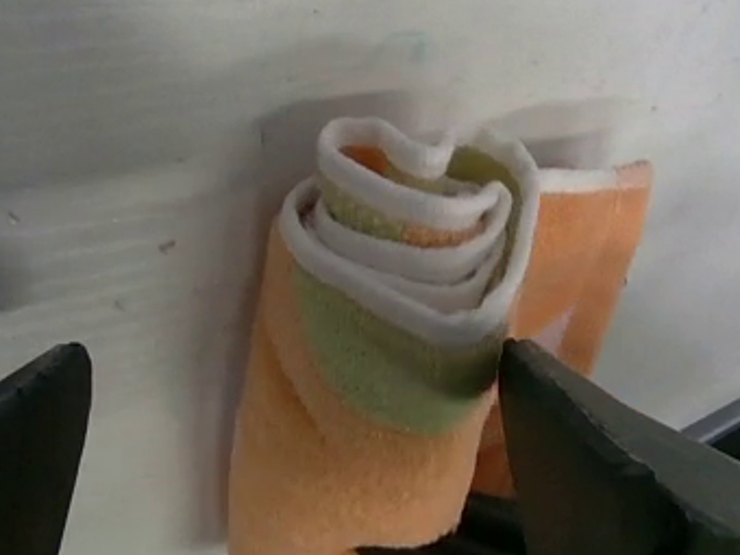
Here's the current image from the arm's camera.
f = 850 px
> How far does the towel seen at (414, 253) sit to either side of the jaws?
Probably 2.1cm right.
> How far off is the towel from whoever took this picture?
I'd estimate 15.1cm.
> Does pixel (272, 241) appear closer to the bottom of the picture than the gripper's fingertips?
No.
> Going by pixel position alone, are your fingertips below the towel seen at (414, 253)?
Yes.
